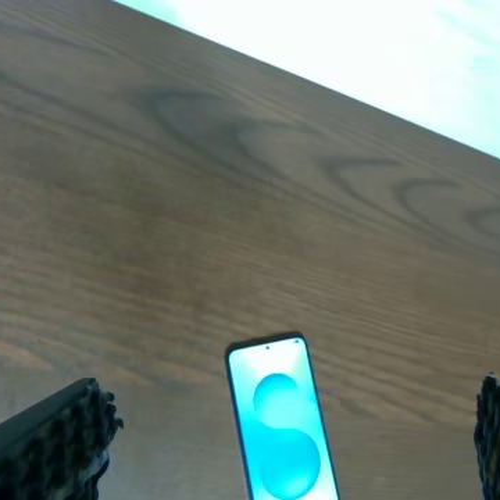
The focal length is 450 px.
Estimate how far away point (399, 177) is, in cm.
52.8
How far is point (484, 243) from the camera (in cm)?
55.2
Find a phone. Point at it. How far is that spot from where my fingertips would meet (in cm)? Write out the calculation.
Where the fingertips would meet: at (294, 410), depth ≈ 9.5 cm
Phone: at (288, 463), depth ≈ 37.3 cm
Forward = object depth - fingertip depth = 37.3 - 9.5 = 27.8 cm
Right of the fingertips ≈ -0.8 cm
Down from the fingertips ≈ 14.3 cm
Distance = sqrt(forward^2 + right^2 + down^2) = sqrt(27.8^2 + (-0.8)^2 + 14.3^2) = 31.3 cm
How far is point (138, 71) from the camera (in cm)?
43.4
